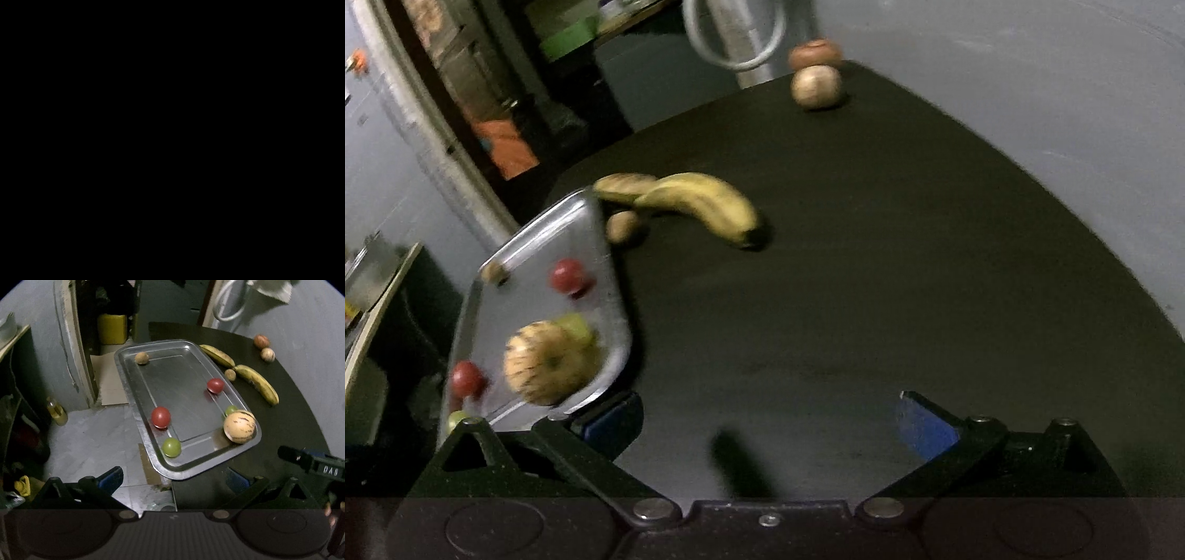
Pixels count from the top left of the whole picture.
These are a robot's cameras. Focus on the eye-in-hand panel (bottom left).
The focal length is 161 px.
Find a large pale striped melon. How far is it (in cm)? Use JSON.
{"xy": [239, 426], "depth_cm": 21.9}
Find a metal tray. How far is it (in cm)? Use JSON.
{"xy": [187, 469], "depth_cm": 20.7}
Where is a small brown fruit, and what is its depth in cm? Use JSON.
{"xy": [142, 357], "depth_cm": 30.0}
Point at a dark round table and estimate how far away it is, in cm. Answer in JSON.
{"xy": [280, 426], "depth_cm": 30.4}
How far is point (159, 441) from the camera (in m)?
0.238
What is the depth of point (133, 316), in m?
1.127
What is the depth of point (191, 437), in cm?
25.2
